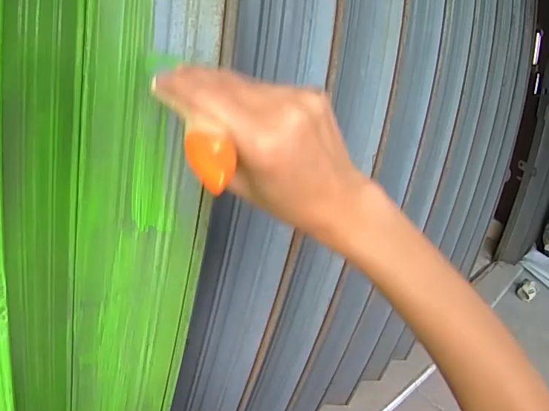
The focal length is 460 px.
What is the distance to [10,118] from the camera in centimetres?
23.3

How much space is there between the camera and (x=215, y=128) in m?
0.221

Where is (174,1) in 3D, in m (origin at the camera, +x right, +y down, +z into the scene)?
(-0.062, -0.157, 0.320)

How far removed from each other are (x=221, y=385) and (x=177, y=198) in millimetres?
323

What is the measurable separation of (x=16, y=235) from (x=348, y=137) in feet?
1.434

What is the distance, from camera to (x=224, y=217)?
50.7 centimetres

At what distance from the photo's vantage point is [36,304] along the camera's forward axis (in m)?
0.314

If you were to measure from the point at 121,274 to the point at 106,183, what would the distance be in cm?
8.8

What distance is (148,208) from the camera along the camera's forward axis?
1.223 ft

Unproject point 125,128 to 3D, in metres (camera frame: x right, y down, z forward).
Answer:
(-0.113, -0.062, 0.344)

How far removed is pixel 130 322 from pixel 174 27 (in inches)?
10.65

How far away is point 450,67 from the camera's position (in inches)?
31.39

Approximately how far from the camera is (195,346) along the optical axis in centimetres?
56.4

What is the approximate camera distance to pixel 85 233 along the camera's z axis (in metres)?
0.362

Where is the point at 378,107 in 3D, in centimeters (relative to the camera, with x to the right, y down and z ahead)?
(14.4, -12.8, 58.9)

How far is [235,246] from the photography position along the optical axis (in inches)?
20.47
